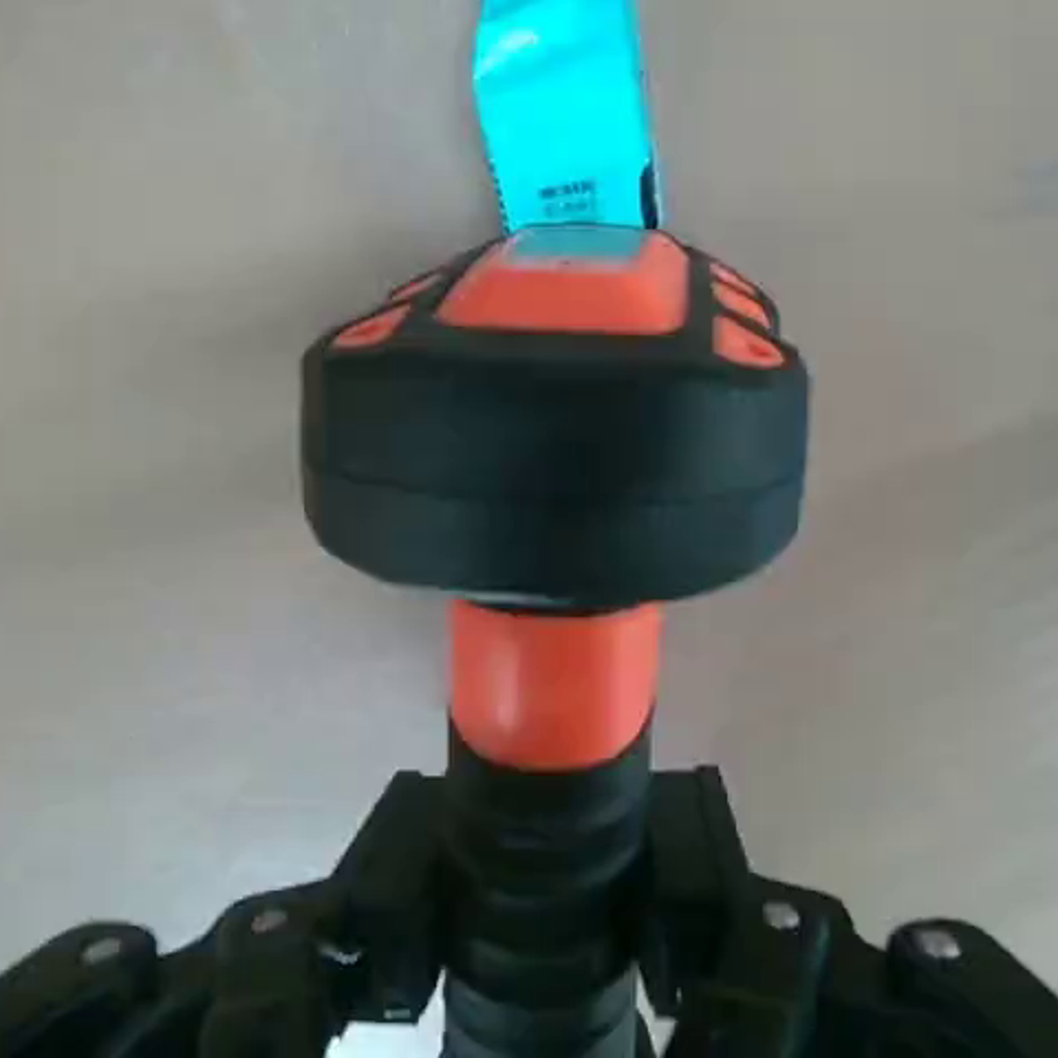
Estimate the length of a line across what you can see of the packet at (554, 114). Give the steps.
Actual size ≈ 3.6 cm
Edges: (478, 124), (645, 104)
Size in pixels = √((645 − 478)² + (124 − 104)²) = 168 px
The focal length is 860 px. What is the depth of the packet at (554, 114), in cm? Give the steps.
Depth = focal length × actual size / size in pixels = 860 × 3.6 / 168 = 18.4 cm
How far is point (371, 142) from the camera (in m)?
0.21
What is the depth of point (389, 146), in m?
0.22
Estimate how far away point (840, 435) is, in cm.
27.9
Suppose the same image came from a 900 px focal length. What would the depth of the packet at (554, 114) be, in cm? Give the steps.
Depth = focal length × actual size / size in pixels = 900 × 3.6 / 168 = 19.3 cm
